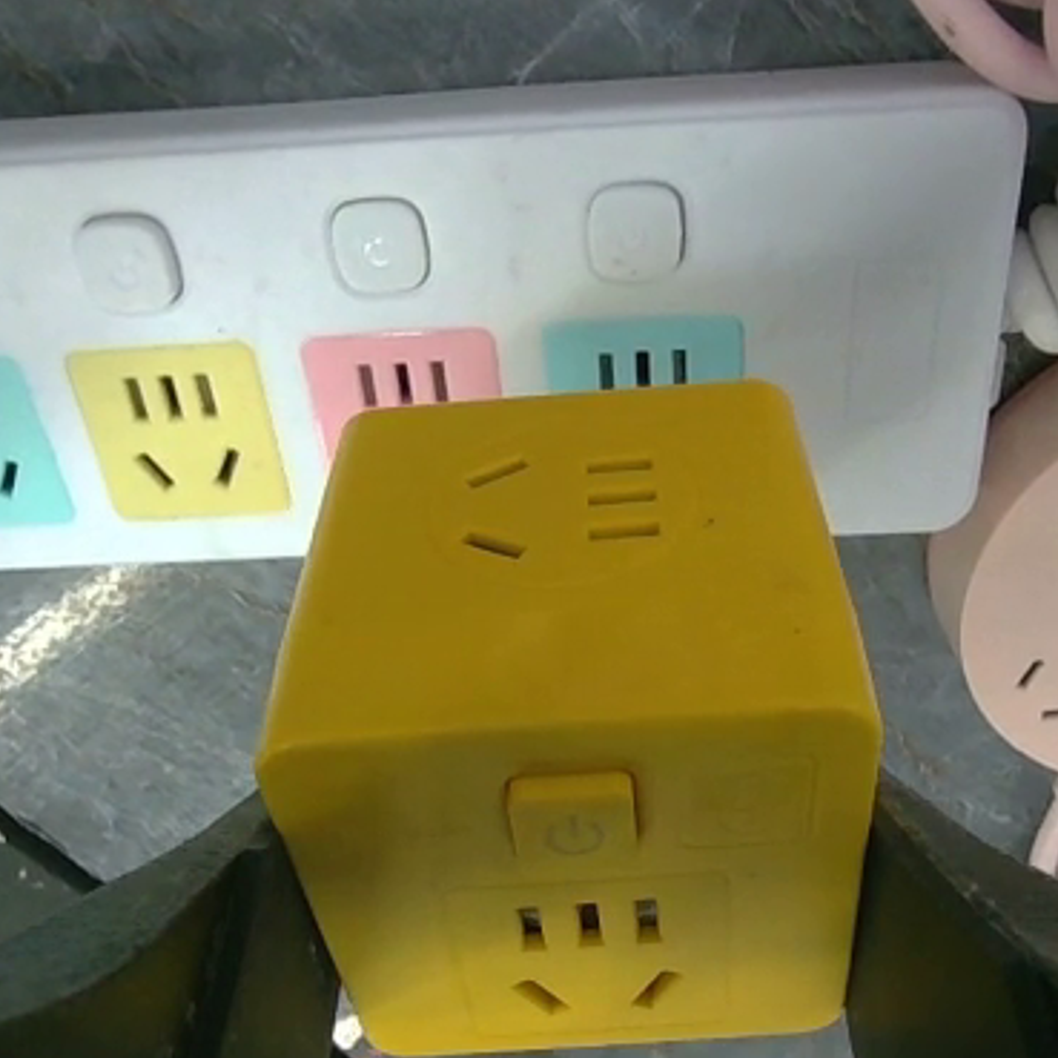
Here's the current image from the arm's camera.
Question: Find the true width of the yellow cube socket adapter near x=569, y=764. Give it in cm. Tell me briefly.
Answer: Somewhere near 5.6 centimetres.

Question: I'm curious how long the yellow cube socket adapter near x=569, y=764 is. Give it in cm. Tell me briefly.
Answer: Approximately 7.9 centimetres.

